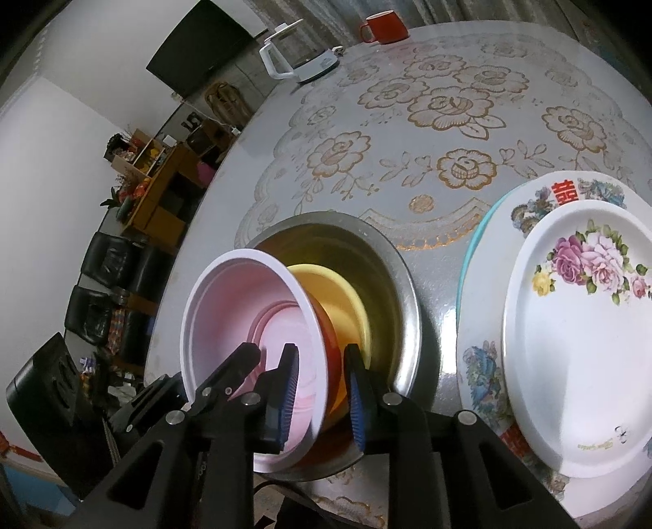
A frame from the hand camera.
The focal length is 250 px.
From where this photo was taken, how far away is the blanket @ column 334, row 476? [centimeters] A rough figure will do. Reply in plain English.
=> I can't find the blanket in this picture.
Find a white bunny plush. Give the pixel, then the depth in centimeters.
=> I can't tell, because I don't see any white bunny plush.
Is it the spot at pixel column 290, row 357 or the spot at pixel column 430, row 213 that's farther from the camera? Reply in plain English.
=> Of the pair the spot at pixel column 290, row 357 and the spot at pixel column 430, row 213, the one farther out is the spot at pixel column 430, row 213.
Would the spot at pixel column 257, row 343 be more than 10 cm from the camera in this shot? Return a boolean.
=> True
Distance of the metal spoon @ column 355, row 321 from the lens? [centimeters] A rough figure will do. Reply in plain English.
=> I can't answer that: there isn't a metal spoon in the photo.
Find a steel basin. Give the pixel, then the depth in centimeters.
=> column 404, row 301, 11 cm
